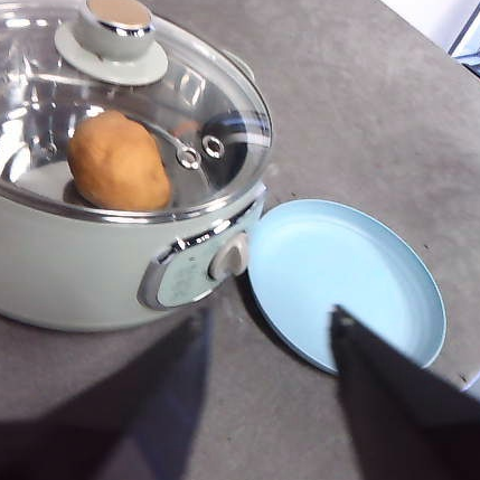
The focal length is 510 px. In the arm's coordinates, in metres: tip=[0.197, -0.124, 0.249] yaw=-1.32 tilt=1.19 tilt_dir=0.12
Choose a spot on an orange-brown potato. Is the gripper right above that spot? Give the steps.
Orange-brown potato: pixel (114, 158)
Where the gripper would land: below the picture
Error right in the picture ≈ -0.071 m
Error up in the picture ≈ 0.207 m
Picture right, in the arm's axes = (cos(yaw), sin(yaw)) = (cos(-1.32), sin(-1.32)) = (0.248, -0.969)
Picture up, in the arm's axes = (-sin(yaw), cos(yaw)) = (0.969, 0.248)
Move = error right × picture right + error up × picture up = -0.071 × (0.248, -0.969) + 0.207 × (0.969, 0.248) = (0.183, 0.120) m
New position = tip + move = (0.197, -0.124) + (0.183, 0.120) = (0.380, -0.004) m
Length of the move = √(0.183² + 0.120²) = 0.219 m
Lined up (within 0.02 m)? 0.219 ≥ 0.02, so no
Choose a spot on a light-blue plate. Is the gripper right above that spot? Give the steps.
Light-blue plate: pixel (321, 255)
Where the gripper would land: below the picture
Error right in the picture ≈ 0.130 m
Error up in the picture ≈ 0.263 m
Picture right, in the arm's axes = (cos(yaw), sin(yaw)) = (cos(-1.32), sin(-1.32)) = (0.248, -0.969)
Picture up, in the arm's axes = (-sin(yaw), cos(yaw)) = (0.969, 0.248)
Move = error right × picture right + error up × picture up = 0.130 × (0.248, -0.969) + 0.263 × (0.969, 0.248) = (0.287, -0.061) m
New position = tip + move = (0.197, -0.124) + (0.287, -0.061) = (0.484, -0.185) m
Length of the move = √(0.287² + (-0.061)²) = 0.293 m
Lined up (within 0.02 m)? 0.293 ≥ 0.02, so no
